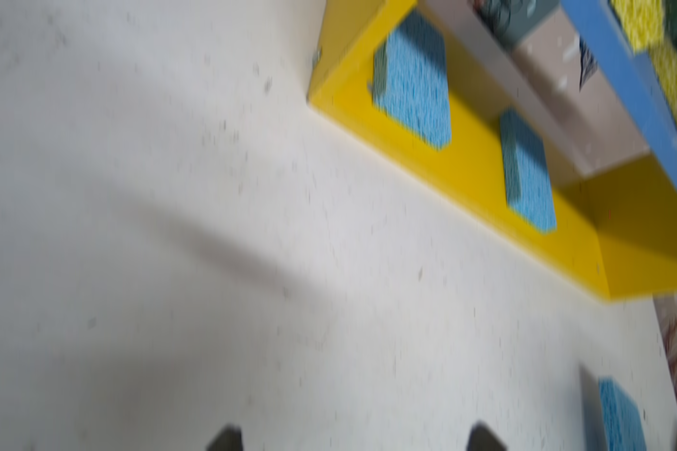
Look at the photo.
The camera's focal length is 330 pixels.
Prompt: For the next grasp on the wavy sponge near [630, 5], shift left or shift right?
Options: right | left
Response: right

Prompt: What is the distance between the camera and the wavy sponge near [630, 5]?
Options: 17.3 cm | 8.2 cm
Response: 17.3 cm

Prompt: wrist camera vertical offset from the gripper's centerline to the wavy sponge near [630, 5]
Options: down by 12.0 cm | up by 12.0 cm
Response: up by 12.0 cm

